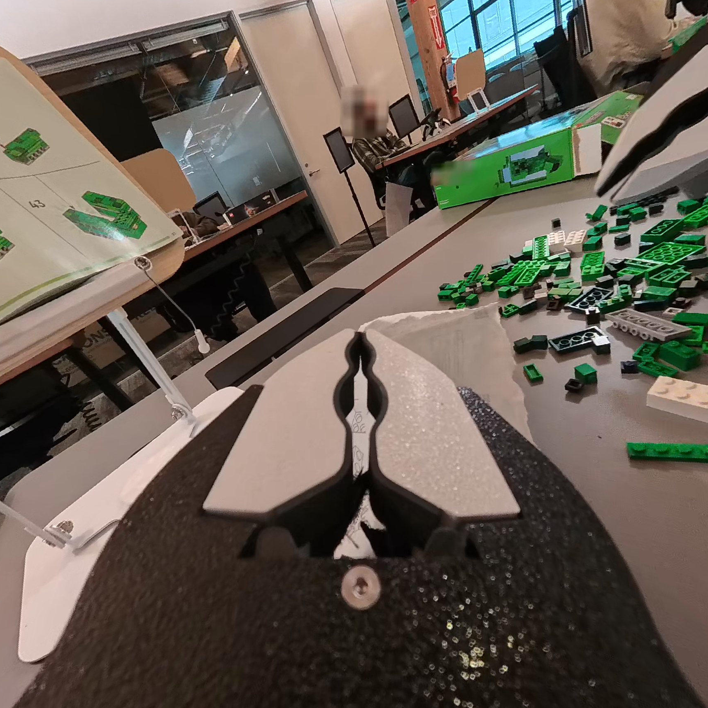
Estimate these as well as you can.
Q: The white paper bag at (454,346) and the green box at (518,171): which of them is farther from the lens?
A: the green box
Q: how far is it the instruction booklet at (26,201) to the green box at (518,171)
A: 65.2 cm
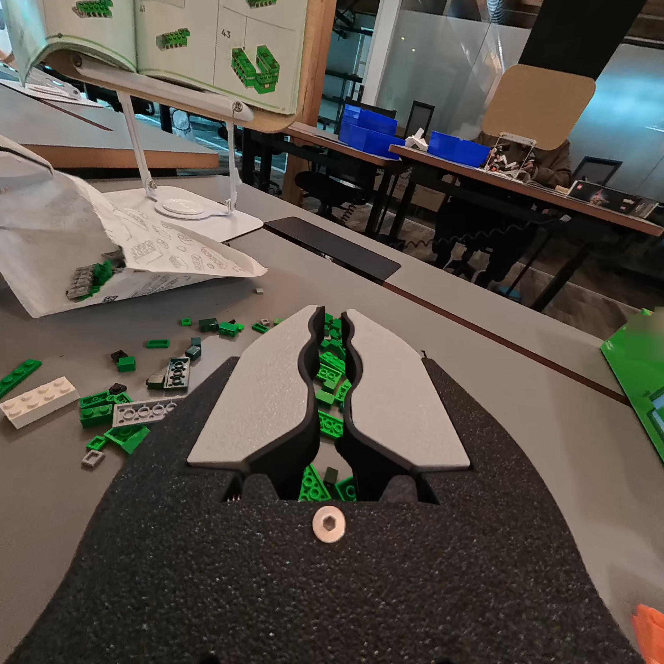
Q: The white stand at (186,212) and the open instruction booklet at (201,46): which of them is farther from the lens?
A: the white stand
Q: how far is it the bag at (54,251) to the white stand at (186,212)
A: 23.0 cm
